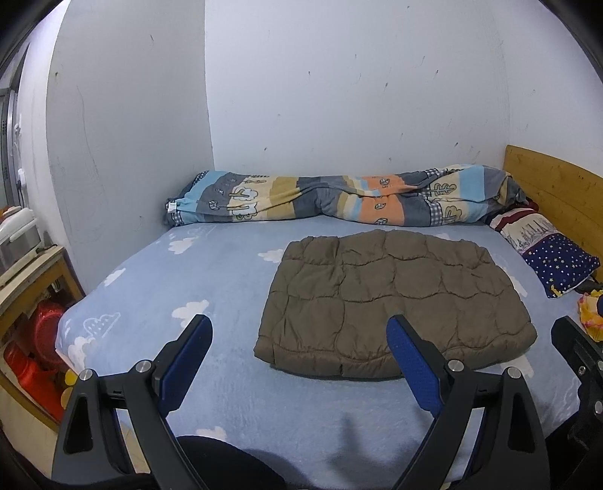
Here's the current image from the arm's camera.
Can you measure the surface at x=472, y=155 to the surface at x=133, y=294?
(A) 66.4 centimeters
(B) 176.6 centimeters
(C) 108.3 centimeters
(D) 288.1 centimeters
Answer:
B
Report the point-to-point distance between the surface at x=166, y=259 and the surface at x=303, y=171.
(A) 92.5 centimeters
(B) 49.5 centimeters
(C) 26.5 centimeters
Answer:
A
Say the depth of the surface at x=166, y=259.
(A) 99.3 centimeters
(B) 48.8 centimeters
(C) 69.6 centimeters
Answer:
C
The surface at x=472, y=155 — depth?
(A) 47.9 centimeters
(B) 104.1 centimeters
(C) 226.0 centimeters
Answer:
B
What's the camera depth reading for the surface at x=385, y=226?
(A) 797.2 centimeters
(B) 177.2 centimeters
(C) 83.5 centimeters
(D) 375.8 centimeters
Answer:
C
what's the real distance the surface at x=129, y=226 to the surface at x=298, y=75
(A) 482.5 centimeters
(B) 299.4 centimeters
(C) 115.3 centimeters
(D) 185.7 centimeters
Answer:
C
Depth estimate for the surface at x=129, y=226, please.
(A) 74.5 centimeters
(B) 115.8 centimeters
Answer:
A
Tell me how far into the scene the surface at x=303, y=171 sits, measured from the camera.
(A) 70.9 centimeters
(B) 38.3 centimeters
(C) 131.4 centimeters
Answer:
C
